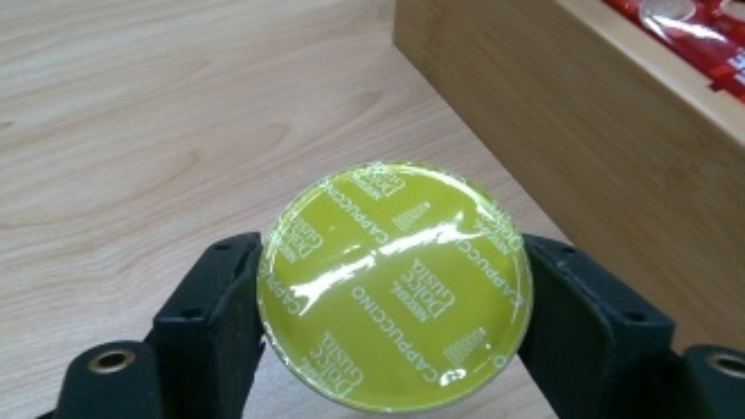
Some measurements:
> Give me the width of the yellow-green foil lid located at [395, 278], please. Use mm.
Best guess: 46 millimetres.
